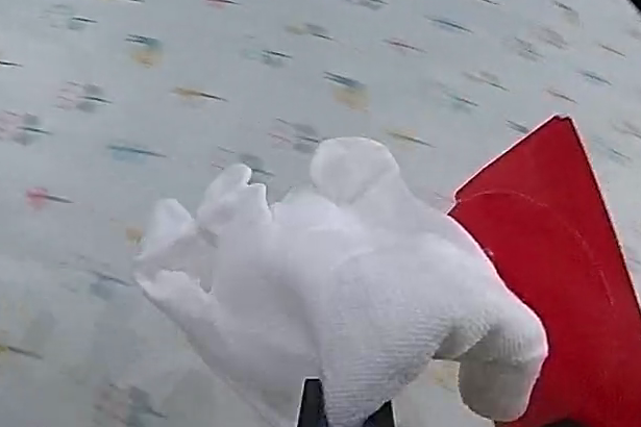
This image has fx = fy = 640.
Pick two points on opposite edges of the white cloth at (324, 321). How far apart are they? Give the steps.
Physical size ≈ 6.1 cm
Endpoints: (241, 394), (445, 216)
Size in pixels = √((445 − 241)² + (394 − 216)²) = 271 px
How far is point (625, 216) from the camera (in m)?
0.319
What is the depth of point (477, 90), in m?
0.329
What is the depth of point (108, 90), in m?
0.265
